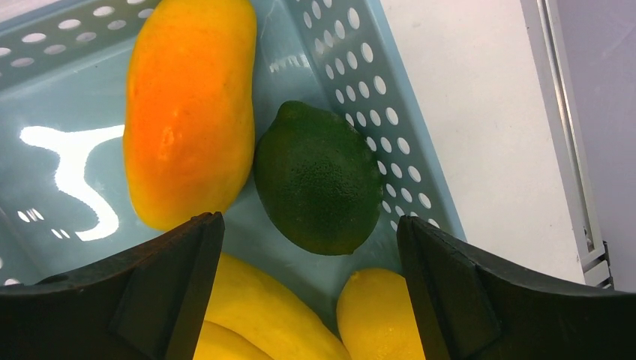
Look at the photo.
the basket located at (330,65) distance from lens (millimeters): 180
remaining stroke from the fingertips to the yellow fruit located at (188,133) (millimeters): 23
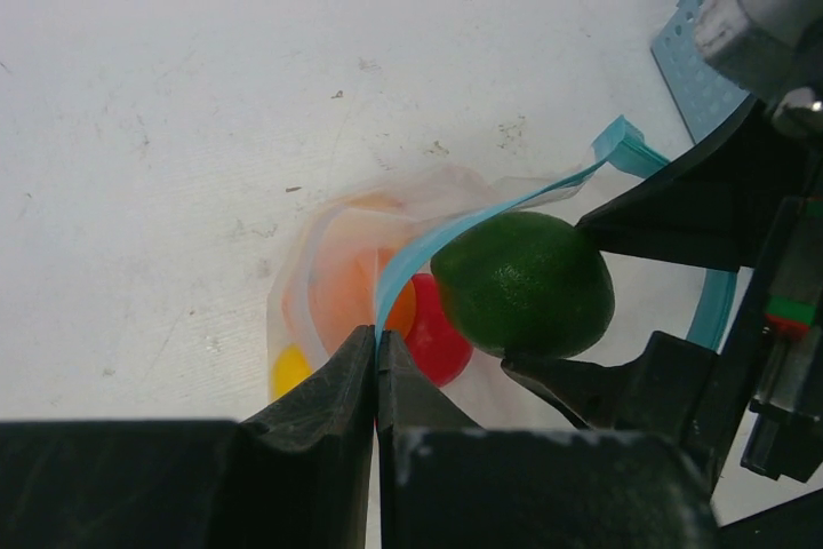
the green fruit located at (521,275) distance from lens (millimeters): 196
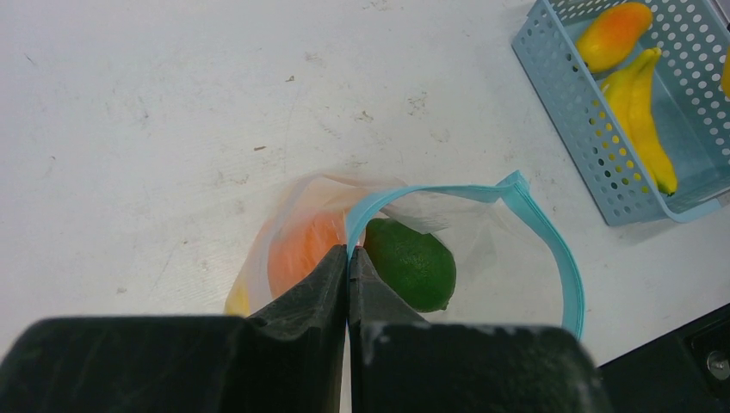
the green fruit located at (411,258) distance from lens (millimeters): 281
